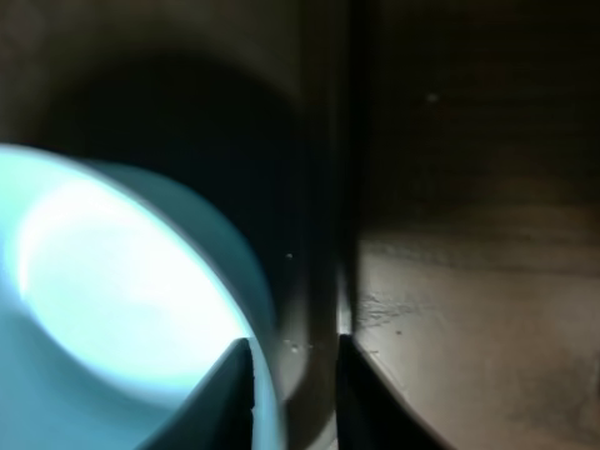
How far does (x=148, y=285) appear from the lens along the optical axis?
134 mm

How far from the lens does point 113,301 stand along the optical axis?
0.138 meters

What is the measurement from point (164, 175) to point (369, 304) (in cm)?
7.6

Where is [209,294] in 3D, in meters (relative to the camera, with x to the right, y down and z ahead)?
(-0.029, 0.022, 0.131)

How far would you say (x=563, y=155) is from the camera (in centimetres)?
10.7

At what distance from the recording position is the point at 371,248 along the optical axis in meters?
0.123

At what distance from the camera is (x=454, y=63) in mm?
105

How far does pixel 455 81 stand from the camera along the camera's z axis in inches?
4.18

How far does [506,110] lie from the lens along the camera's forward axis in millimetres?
106

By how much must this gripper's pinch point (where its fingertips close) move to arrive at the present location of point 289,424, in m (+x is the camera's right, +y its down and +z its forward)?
(0.000, 0.035, 0.047)

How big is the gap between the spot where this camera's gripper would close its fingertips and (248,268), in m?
0.040

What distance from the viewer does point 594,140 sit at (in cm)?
10.5

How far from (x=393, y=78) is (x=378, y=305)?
0.067 metres

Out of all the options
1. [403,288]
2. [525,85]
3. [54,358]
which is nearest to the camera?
[525,85]

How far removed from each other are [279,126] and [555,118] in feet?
0.236

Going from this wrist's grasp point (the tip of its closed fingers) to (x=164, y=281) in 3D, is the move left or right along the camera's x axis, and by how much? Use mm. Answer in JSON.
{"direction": "left", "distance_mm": 41}

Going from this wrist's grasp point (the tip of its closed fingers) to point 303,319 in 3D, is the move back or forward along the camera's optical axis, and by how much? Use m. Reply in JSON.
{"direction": "forward", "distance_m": 0.035}

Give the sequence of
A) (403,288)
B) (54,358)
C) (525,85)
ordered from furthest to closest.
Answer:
(54,358)
(403,288)
(525,85)

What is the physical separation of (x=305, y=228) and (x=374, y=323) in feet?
0.125

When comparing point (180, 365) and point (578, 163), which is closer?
point (578, 163)

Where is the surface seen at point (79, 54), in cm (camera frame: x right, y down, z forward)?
(-6.6, -5.1, 11.8)

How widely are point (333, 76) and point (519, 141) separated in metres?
0.052

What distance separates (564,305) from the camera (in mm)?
118

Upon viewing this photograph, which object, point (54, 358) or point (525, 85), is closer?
point (525, 85)

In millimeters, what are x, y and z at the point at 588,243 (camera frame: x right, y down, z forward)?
(78, 5, 112)
